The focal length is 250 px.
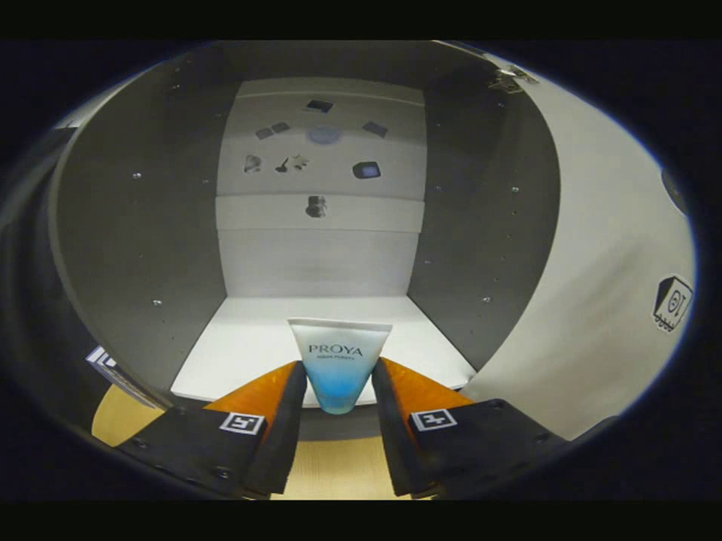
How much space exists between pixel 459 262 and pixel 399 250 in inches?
6.79

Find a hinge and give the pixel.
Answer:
(512, 79)

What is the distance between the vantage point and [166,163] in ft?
0.633

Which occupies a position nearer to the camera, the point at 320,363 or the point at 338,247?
the point at 320,363

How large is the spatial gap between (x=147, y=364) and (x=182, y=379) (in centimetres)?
6.5

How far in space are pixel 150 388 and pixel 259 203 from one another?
0.382m

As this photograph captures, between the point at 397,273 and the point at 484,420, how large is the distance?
460mm

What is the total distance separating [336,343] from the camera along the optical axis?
12.6 centimetres

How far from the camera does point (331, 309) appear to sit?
1.465 ft

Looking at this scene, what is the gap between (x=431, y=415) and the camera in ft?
0.233

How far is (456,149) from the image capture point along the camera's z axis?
0.319 metres

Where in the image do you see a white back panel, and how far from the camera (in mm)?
[321, 248], 466 mm

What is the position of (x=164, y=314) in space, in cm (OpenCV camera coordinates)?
(-22.7, 5.7, 21.5)

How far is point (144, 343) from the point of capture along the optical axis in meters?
0.167

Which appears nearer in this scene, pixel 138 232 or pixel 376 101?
pixel 138 232

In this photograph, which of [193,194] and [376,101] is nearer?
[193,194]

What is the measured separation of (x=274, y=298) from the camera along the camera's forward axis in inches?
18.22

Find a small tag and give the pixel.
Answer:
(671, 303)

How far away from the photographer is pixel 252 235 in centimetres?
42.4

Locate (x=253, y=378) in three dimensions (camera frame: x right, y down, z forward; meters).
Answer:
(-0.128, 0.149, 0.249)
